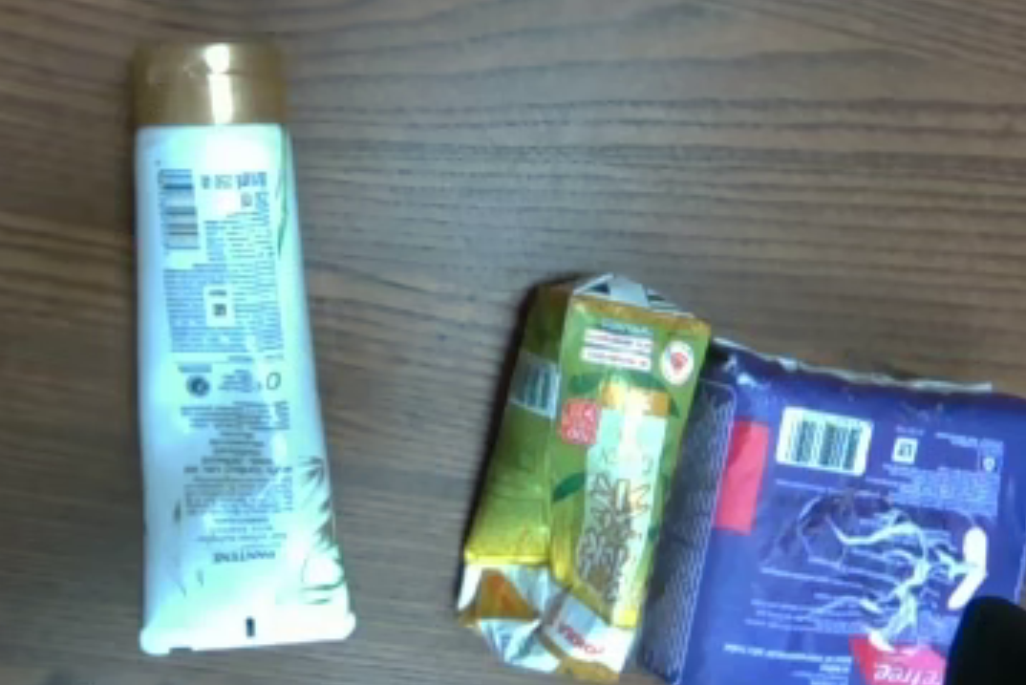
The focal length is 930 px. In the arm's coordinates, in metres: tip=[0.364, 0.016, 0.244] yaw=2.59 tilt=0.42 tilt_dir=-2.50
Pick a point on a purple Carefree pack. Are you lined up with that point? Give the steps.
Purple Carefree pack: at (858, 477)
Going straight down, the gripper lands at: (325, 364)
Offset right in the image ≈ 0.178 m
Offset up in the image ≈ -0.034 m
Image right, in the arm's axes = (cos(yaw), sin(yaw)) = (cos(2.59), sin(2.59)) = (-0.852, 0.524)
Image up, in the arm's axes = (-sin(yaw), cos(yaw)) = (-0.524, -0.852)
Move = offset right * image right + offset up * image up = 0.178 * (-0.852, 0.524) + (-0.034) * (-0.524, -0.852) = (-0.134, 0.122) m
Target = tip + move = (0.364, 0.016) + (-0.134, 0.122) = (0.230, 0.138) m
Length of the move = sqrt((-0.134)^2 + 0.122^2) = 0.181 m
Lined up (within 0.02 m)? 0.181 >= 0.02, so no
